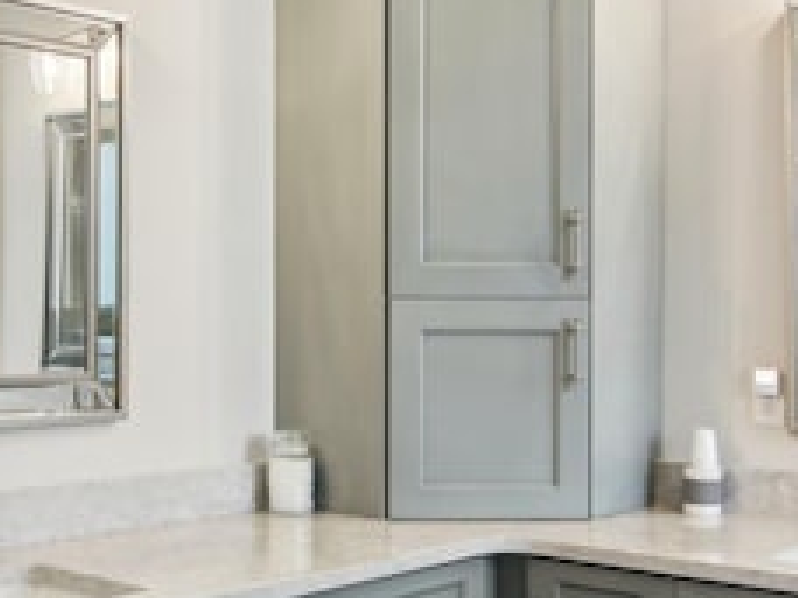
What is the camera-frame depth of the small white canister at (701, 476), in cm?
293.6
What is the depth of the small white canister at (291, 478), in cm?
294.7
